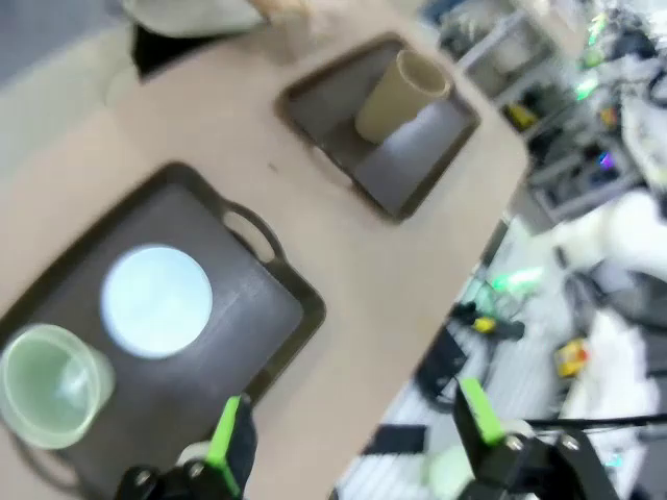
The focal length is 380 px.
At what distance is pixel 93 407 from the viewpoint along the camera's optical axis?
229 millimetres

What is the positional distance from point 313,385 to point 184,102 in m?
0.438

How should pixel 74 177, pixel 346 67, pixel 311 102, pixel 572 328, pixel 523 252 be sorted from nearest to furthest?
pixel 74 177
pixel 311 102
pixel 346 67
pixel 523 252
pixel 572 328

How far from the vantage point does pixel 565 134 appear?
226.4cm

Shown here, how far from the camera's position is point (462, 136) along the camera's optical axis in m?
0.730

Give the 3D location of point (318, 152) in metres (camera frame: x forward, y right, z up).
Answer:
(0.570, -0.023, 0.160)

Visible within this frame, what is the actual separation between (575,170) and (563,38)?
57.85 inches

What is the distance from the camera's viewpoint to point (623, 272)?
1.837 meters

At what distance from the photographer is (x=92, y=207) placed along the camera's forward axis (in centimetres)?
40.7

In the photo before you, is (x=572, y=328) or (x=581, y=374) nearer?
(x=581, y=374)

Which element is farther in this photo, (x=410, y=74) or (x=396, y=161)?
(x=396, y=161)

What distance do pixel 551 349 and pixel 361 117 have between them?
0.798 meters

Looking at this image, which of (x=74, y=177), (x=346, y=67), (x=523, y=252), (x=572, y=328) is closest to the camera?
(x=74, y=177)

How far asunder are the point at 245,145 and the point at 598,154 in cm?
212.5

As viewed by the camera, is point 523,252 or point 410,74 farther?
point 523,252

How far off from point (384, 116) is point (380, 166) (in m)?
0.095

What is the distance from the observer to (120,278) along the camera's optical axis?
0.354 metres

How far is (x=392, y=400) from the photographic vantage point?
51.1 cm

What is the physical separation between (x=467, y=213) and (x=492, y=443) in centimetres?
63.2

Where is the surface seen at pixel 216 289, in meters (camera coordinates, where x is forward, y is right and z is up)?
(0.447, -0.143, -0.040)

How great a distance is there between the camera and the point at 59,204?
0.388m

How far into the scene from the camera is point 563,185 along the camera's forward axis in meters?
2.556

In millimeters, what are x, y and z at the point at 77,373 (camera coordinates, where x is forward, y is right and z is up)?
(349, -292, -134)
